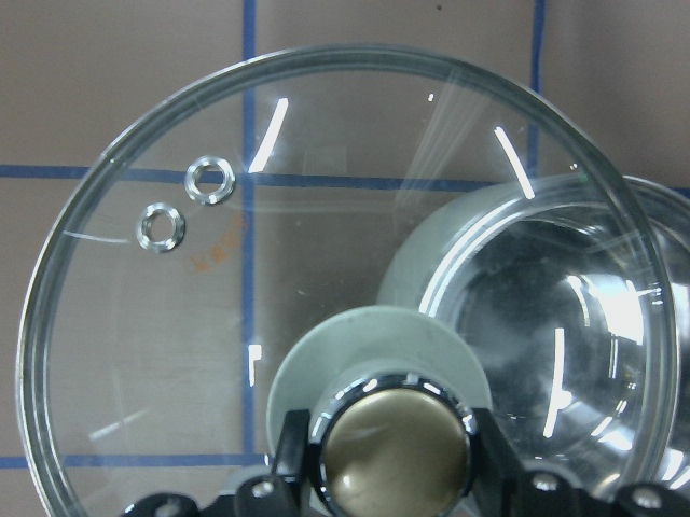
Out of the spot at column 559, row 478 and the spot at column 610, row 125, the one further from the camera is the spot at column 610, row 125.
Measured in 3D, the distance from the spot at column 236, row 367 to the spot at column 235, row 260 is 9.2 cm.
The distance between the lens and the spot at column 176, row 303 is 41.9 cm.
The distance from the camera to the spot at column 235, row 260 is 42.1 cm.
